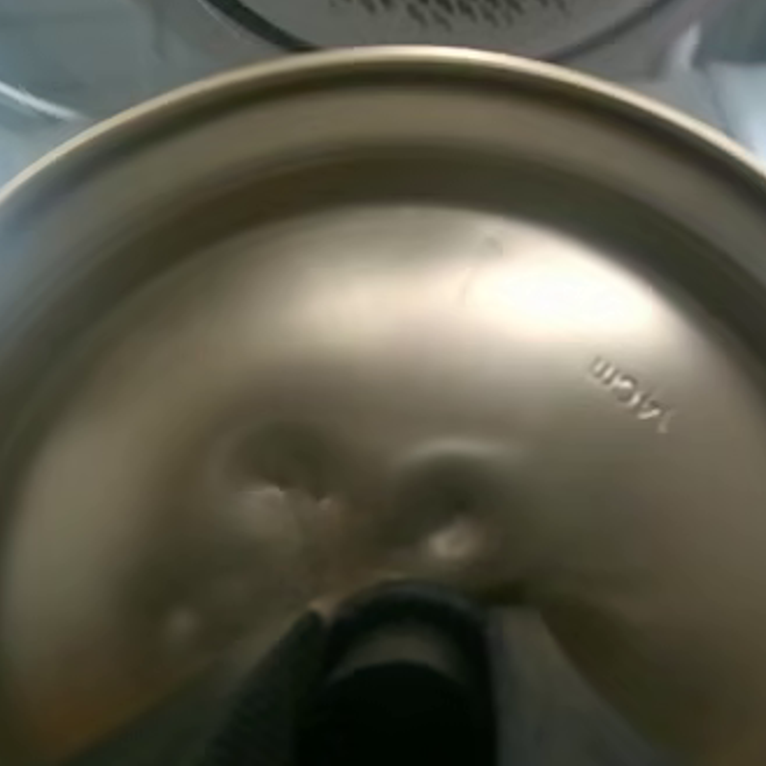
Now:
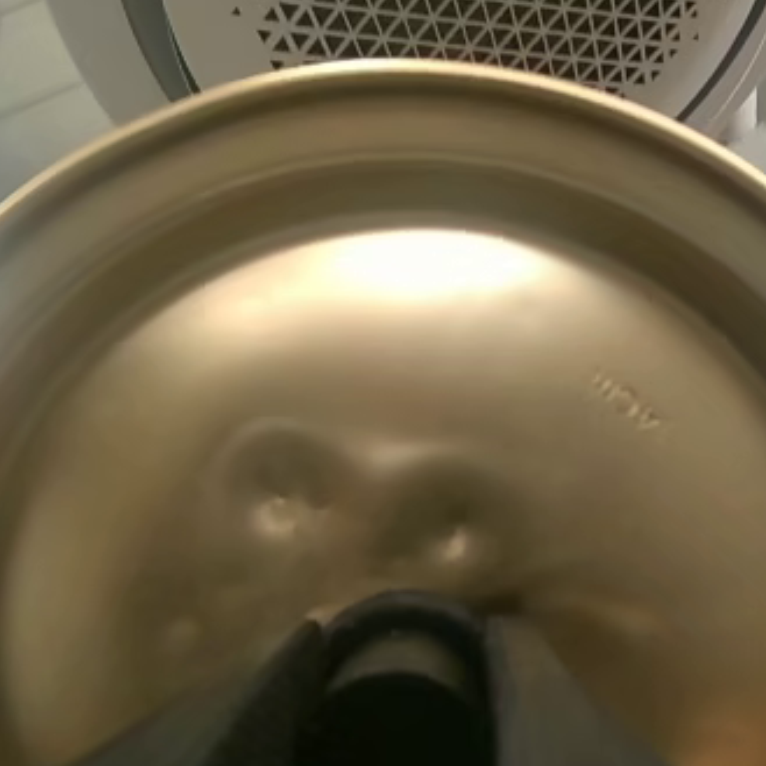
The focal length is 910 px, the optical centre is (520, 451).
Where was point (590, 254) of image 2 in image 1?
moved
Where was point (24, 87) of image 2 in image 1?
out of view
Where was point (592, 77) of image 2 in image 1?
out of view
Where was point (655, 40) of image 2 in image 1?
out of view
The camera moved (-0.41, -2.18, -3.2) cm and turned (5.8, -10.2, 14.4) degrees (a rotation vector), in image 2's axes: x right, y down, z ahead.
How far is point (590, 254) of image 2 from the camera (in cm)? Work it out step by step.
Same point in image 1: it moved, so can't triangulate
Depth ≈ 13.9 cm
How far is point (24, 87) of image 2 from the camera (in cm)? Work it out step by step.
Same point in image 1: out of view, so can't triangulate
Depth ≈ 148.5 cm
